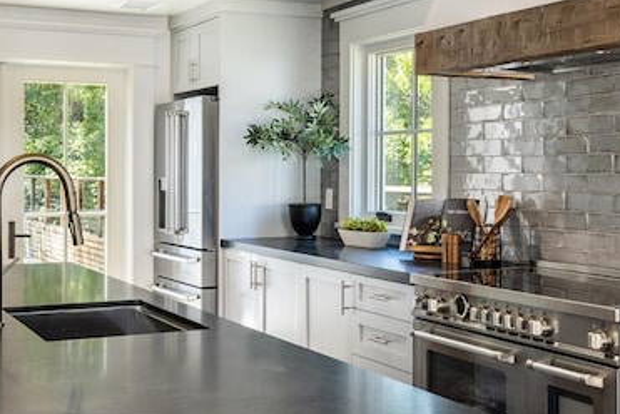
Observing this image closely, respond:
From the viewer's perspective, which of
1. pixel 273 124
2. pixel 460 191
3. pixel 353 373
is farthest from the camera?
pixel 273 124

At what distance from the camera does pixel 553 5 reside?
127 inches

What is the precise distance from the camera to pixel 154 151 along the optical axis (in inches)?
258

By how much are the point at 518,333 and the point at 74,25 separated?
4.07 metres

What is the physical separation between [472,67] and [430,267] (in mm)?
859

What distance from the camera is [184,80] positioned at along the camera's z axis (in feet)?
21.0

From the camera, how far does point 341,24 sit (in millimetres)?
5749

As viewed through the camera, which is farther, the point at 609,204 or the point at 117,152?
the point at 117,152

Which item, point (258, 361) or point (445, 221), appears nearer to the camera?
point (258, 361)

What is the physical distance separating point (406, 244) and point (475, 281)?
3.26ft

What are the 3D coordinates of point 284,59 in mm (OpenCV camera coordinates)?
(-149, -880, 5982)

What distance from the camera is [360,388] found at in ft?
5.85

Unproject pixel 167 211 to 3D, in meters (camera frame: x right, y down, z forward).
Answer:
(-0.87, 0.02, 6.30)

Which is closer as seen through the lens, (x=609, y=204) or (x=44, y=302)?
(x=44, y=302)

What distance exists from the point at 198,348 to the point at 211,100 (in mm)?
3846

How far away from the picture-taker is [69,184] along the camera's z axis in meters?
2.55

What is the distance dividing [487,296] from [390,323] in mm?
756

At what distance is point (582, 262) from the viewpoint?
3822 millimetres

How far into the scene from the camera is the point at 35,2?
605 centimetres

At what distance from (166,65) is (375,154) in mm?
1736

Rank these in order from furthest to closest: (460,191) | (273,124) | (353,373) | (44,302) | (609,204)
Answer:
(273,124)
(460,191)
(609,204)
(44,302)
(353,373)

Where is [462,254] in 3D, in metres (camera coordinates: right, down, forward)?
(0.65, 0.20, 4.26)

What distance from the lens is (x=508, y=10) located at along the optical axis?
3.49 m
